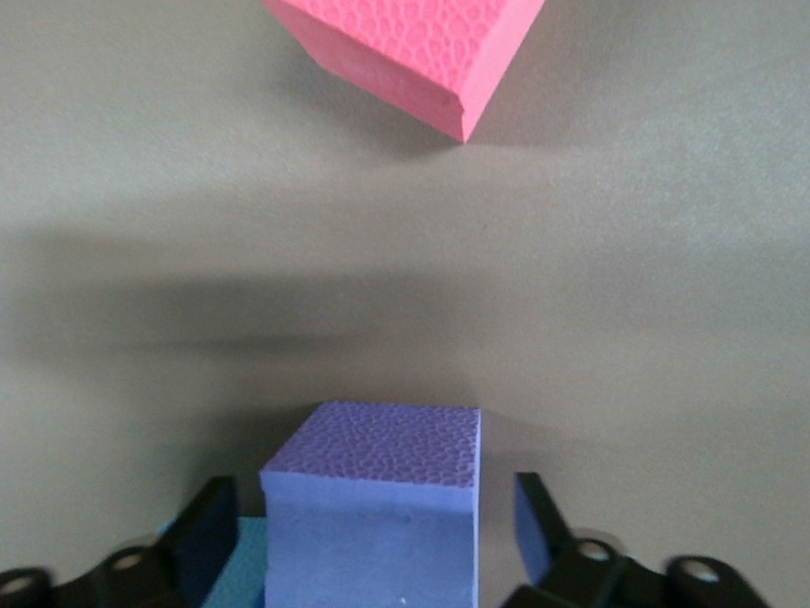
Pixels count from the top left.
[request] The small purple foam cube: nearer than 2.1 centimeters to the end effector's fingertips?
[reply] no
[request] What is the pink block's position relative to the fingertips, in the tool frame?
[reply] right: 1.6 centimeters, up: 12.1 centimeters and back: 4.0 centimeters
